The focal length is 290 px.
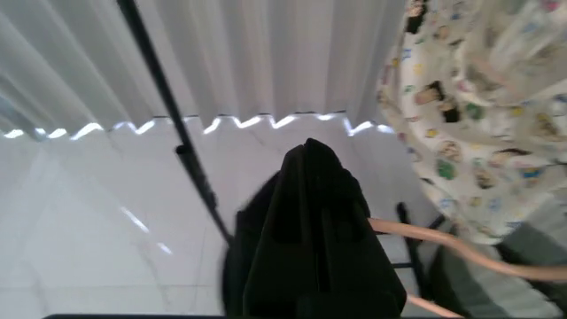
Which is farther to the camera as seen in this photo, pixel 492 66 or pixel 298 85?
pixel 298 85

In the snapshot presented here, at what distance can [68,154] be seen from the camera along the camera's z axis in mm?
1427

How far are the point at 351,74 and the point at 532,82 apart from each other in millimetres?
961

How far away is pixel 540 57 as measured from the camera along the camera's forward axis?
398mm

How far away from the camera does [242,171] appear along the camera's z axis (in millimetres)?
1406

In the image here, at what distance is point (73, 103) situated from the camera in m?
1.365

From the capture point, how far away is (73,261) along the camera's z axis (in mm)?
1143

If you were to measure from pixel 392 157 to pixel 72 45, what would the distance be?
4.801 ft

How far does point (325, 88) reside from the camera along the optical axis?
4.548 ft

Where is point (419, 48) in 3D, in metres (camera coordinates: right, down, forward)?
(0.264, -0.218, 0.548)

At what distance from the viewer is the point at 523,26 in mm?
407

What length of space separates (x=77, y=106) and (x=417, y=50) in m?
1.505

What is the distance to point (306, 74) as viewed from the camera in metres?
1.339

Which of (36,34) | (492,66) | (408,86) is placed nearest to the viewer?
(492,66)

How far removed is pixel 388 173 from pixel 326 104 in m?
0.462

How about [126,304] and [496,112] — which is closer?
[496,112]

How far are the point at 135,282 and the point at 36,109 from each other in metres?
0.978

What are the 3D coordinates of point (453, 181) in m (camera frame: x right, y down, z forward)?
(0.362, 0.041, 0.605)

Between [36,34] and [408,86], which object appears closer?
[408,86]

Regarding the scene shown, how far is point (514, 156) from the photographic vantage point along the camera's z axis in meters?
0.452

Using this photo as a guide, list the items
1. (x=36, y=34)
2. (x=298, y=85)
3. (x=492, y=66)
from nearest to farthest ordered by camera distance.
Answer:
(x=492, y=66) < (x=36, y=34) < (x=298, y=85)

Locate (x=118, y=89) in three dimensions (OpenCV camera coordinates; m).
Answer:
(-0.752, -0.332, 1.318)

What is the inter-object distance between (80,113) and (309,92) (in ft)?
3.773
